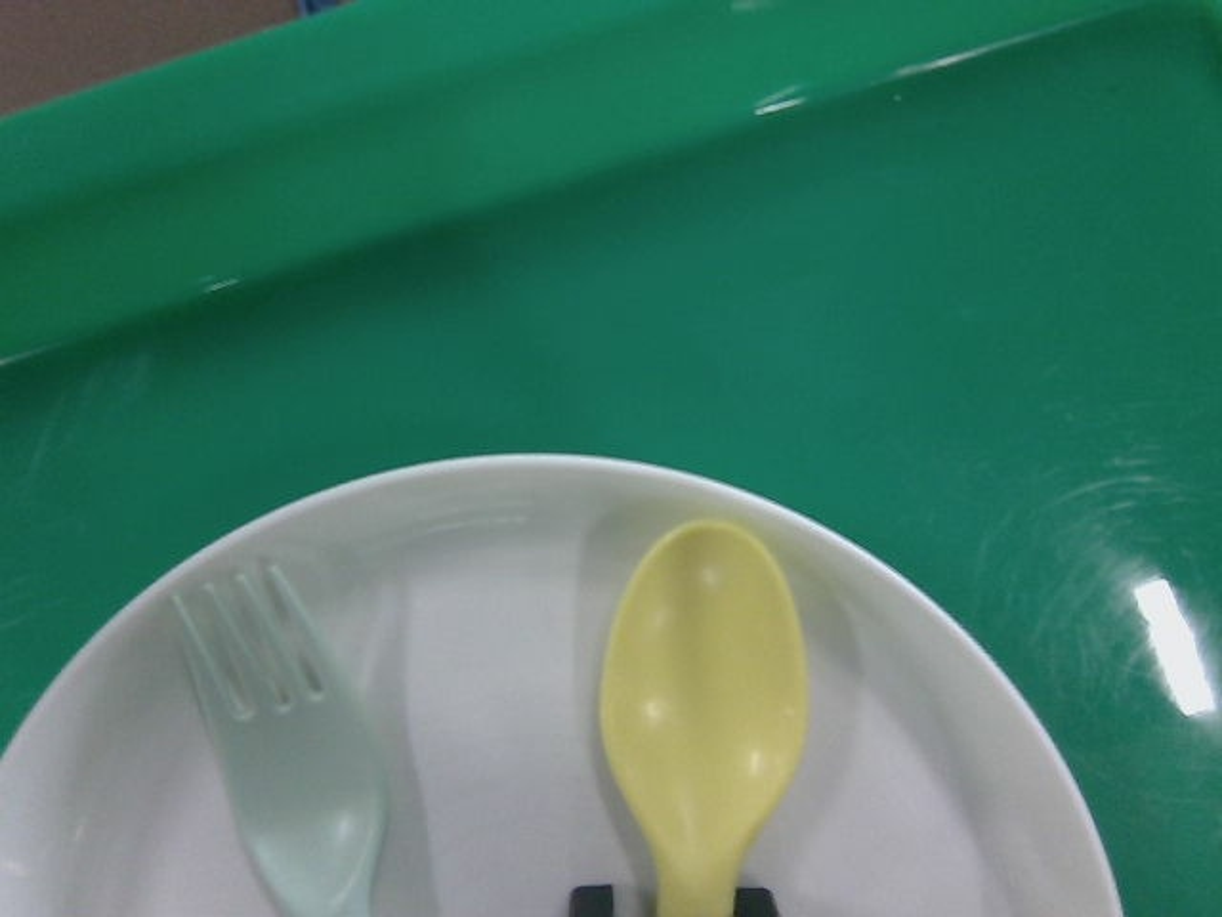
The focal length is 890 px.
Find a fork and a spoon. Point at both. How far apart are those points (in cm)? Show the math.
Fork: at (296, 784), depth ≈ 15.0 cm
Spoon: at (705, 698), depth ≈ 14.3 cm
Difference in the image plane ≈ 7.0 cm
Depth difference = 15.0 - 14.3 = 0.7 cm
Distance = √(difference in the image plane² + depth difference²) = √(7.0² + 0.7²) = 7.0 cm
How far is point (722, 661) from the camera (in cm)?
14.4
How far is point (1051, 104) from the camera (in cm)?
15.7
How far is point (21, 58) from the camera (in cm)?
15.6
